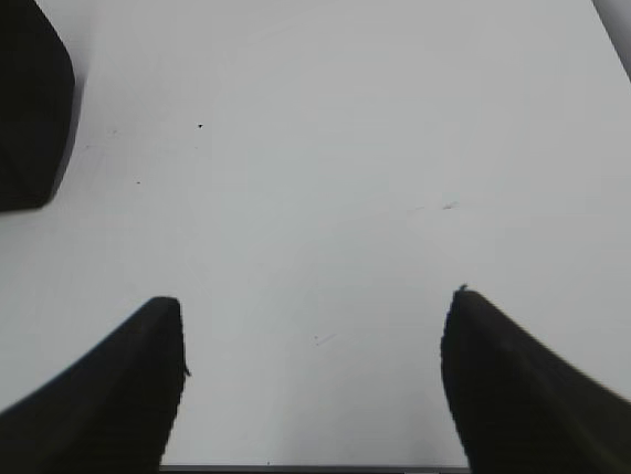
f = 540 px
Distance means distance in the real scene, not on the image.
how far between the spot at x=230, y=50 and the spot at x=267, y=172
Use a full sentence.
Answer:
The Euclidean distance from the spot at x=230, y=50 to the spot at x=267, y=172 measures 151 millimeters.
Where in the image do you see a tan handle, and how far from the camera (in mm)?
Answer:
I don't see a tan handle.
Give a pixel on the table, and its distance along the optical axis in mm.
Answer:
x=351, y=146, 436 millimeters
